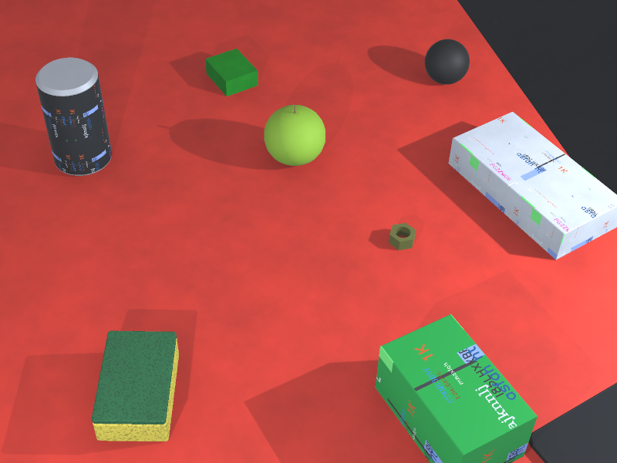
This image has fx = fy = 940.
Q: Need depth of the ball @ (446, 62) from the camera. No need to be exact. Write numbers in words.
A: one hundred seventeen centimetres
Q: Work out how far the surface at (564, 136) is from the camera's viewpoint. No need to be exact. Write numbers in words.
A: two hundred fifty-two centimetres
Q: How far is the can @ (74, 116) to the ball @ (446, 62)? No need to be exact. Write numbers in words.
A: forty-six centimetres
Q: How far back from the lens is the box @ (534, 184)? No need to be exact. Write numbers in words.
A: one hundred two centimetres
